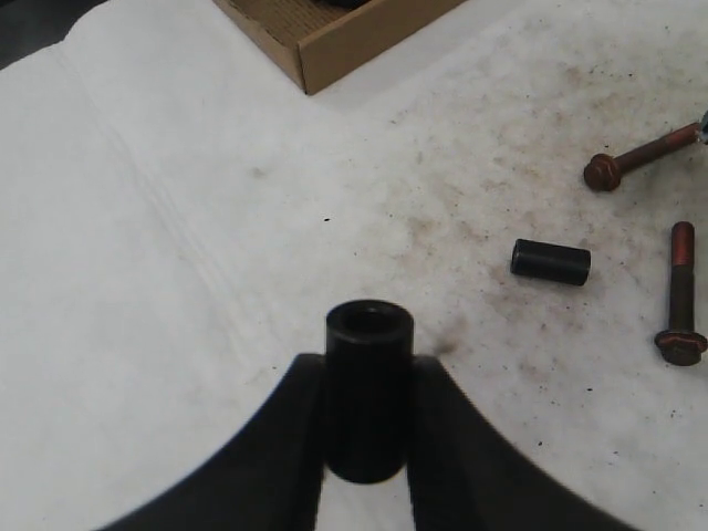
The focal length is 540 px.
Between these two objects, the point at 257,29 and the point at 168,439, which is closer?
the point at 168,439

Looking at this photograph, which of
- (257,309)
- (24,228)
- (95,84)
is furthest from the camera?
(95,84)

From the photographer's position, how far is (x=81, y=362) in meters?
0.272

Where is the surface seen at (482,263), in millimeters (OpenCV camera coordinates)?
(65, 11, 279)

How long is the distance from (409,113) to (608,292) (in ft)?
0.496

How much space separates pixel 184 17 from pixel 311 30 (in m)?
0.095

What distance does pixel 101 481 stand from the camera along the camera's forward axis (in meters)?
0.244

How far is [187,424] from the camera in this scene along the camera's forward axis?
25.3 cm

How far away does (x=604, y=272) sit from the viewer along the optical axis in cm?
27.1

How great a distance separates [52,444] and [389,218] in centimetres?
19.5

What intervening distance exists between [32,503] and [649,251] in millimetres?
311

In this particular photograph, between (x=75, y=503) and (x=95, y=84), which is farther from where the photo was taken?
(x=95, y=84)

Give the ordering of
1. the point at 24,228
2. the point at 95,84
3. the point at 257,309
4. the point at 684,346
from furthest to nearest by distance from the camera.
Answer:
the point at 95,84
the point at 24,228
the point at 257,309
the point at 684,346

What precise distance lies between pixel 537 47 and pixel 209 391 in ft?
0.926

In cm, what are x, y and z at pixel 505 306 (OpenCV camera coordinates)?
(7.3, 3.2, 26.7)

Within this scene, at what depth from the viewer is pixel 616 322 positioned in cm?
25.9

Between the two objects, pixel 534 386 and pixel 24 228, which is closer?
pixel 534 386

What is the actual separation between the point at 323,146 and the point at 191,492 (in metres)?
0.273

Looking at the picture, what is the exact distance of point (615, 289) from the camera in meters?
0.267

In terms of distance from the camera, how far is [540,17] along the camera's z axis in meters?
0.362

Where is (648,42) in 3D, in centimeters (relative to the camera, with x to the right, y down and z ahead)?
(18.2, -12.4, 34.2)

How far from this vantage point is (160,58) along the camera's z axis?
37.4 centimetres

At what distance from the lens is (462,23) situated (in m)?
0.366
